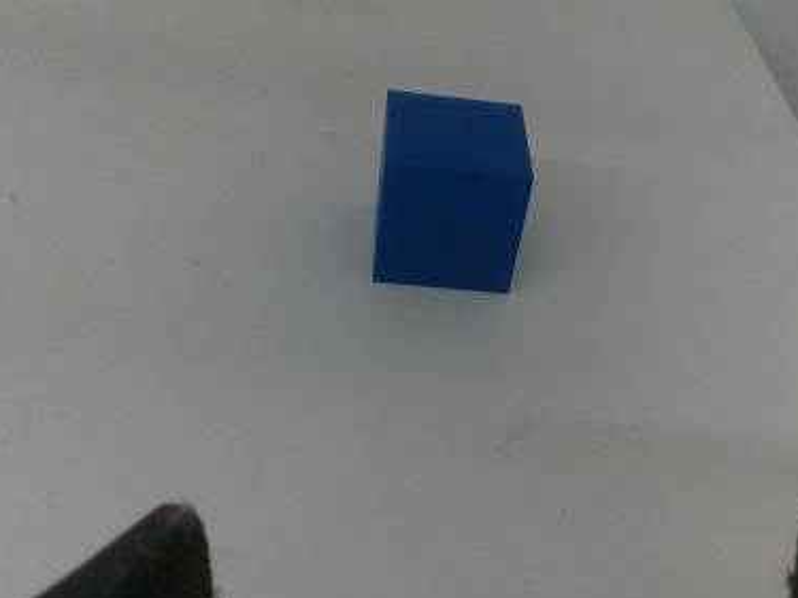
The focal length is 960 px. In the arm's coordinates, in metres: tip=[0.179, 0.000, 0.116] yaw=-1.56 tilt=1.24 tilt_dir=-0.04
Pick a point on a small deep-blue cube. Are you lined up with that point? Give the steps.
Small deep-blue cube: at (452, 192)
Where the gripper would land if it went straight down: below the picture
Gap right in the picture ~ 0.002 m
Gap up in the picture ~ 0.211 m
Picture right, in the arm's axes = (cos(yaw), sin(yaw)) = (cos(-1.56), sin(-1.56)) = (0.011, -1.000)
Picture up, in the arm's axes = (-sin(yaw), cos(yaw)) = (1.000, 0.011)
Move = gap right * picture right + gap up * picture up = 0.002 * (0.011, -1.000) + 0.211 * (1.000, 0.011) = (0.211, 0.000) m
Goal = tip + move = (0.179, 0.000) + (0.211, 0.000) = (0.390, 0.000) m
Length of the move = sqrt(0.211**2 + 0.000**2) = 0.211 m
Lined up (within 0.02 m)? 0.211 >= 0.02, so no
